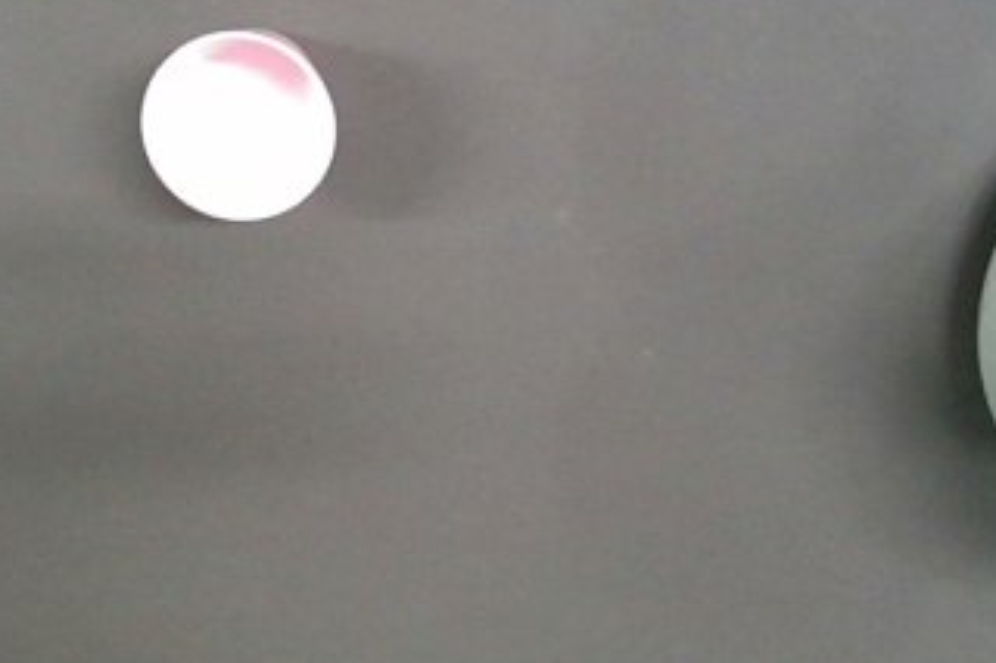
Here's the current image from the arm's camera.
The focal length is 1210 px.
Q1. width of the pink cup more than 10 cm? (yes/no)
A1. No.

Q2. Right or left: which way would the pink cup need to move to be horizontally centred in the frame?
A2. right

